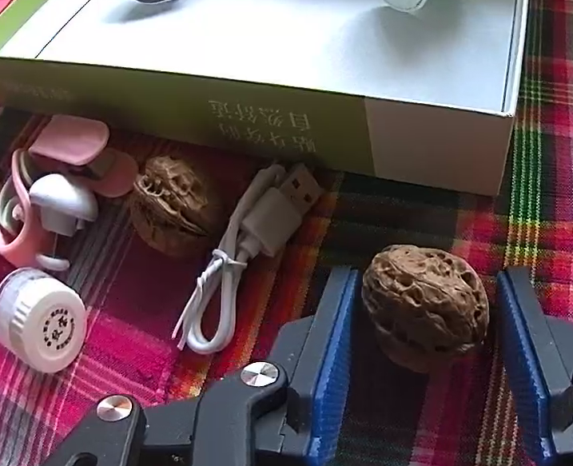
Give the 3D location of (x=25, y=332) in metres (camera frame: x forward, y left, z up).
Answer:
(0.123, 0.075, -0.030)

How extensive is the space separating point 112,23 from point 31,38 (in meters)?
0.048

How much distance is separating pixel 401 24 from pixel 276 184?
9.4 cm

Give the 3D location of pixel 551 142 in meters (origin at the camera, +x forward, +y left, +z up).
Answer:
(0.142, -0.085, 0.028)

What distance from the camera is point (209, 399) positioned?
82 mm

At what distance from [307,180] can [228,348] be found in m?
0.054

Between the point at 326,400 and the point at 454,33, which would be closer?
the point at 326,400

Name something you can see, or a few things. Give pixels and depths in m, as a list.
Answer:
- walnut (425,304): 0.103 m

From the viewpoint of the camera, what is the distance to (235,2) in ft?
0.717

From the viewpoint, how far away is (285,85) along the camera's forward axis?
0.417ft

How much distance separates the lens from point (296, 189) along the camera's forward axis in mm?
145

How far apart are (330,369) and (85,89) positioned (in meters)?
0.137

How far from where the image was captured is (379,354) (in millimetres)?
124

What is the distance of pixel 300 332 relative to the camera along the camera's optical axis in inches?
3.93

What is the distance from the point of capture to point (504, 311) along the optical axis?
104mm

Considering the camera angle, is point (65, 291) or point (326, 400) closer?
point (326, 400)

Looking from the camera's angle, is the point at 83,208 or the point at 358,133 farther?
the point at 83,208

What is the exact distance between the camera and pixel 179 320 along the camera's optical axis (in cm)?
13.0
